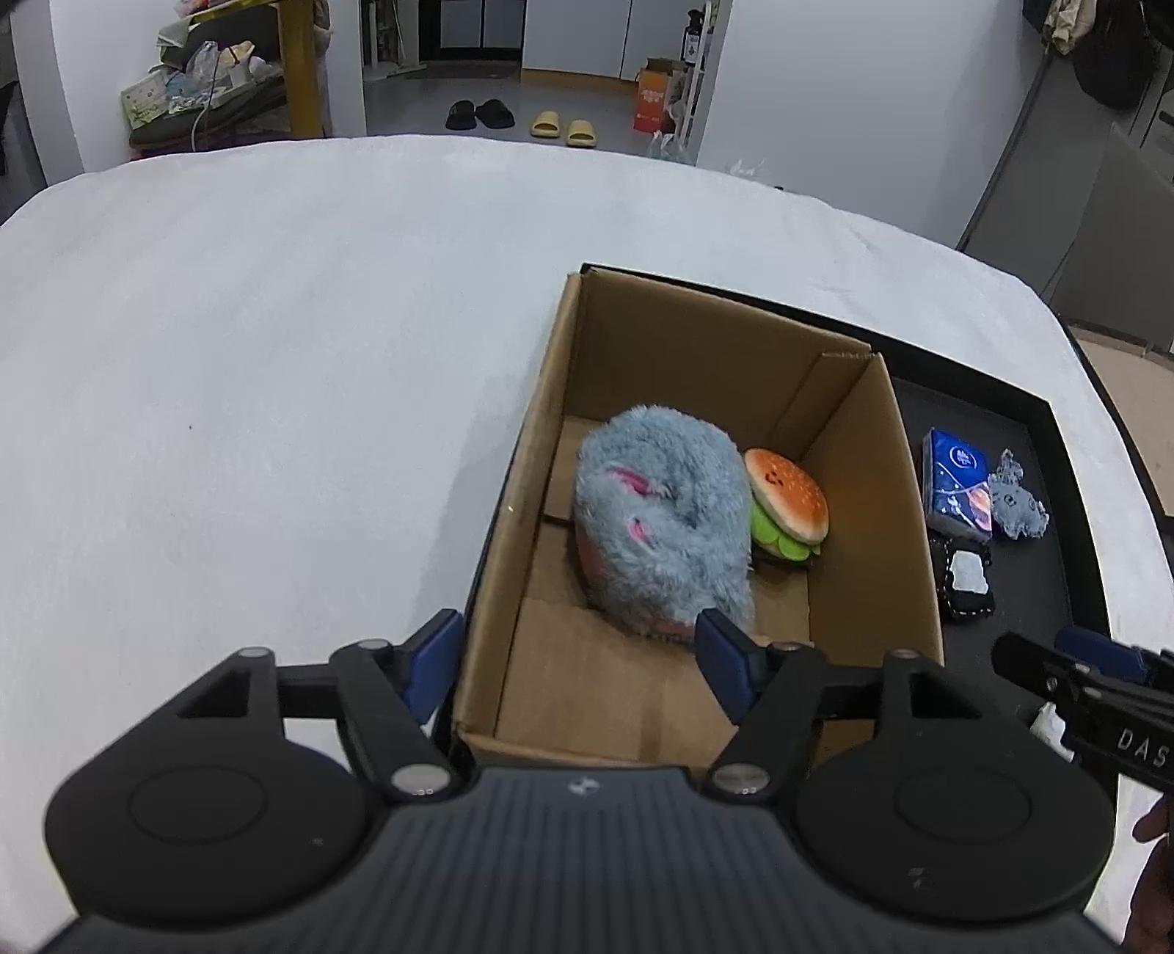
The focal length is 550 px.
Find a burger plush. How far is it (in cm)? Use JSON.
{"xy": [789, 511], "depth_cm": 22.4}
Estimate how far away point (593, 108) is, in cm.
181.7
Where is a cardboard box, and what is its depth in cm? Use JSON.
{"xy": [556, 687], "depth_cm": 20.7}
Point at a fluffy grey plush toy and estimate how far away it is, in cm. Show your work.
Location: (662, 488)
Opposite edges: (660, 407), (665, 637)
Apparent size = sqrt((665 - 660)**2 + (637 - 407)**2) = 230 px
Physical size ~ 9.0 cm
Depth = focal length * physical size / apparent size = 550 * 9.0 / 230 = 21.5 cm
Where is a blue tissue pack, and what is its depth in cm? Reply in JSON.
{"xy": [955, 494], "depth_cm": 27.4}
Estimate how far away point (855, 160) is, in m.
1.168
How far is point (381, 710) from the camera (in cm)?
7.6
